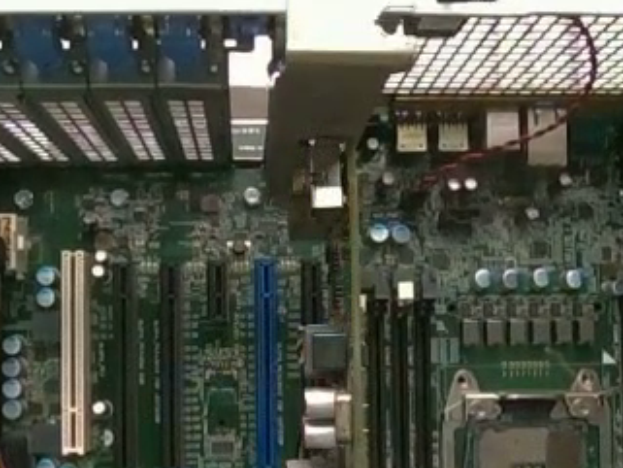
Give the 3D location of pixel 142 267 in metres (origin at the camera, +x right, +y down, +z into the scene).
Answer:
(-0.075, 0.015, 0.335)

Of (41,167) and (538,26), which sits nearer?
(538,26)

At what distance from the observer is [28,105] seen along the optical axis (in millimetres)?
248

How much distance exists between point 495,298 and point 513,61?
0.11m

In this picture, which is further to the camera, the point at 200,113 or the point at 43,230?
the point at 43,230

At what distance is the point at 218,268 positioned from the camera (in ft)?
1.09

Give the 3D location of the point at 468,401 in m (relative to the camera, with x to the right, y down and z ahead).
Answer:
(0.069, 0.074, 0.335)

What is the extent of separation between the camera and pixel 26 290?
12.92 inches

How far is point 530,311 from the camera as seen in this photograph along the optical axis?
1.133 feet

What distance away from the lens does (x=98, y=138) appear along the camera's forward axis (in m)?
0.29

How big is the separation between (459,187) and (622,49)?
8.9 cm

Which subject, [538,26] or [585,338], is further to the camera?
[585,338]

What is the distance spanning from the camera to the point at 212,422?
328 mm

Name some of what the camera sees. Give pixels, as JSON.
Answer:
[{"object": "gpu", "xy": [354, 377]}]

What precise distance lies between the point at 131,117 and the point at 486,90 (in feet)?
0.46

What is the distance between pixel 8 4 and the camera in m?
0.19

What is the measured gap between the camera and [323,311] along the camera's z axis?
335 millimetres

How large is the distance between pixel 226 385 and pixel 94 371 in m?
0.06
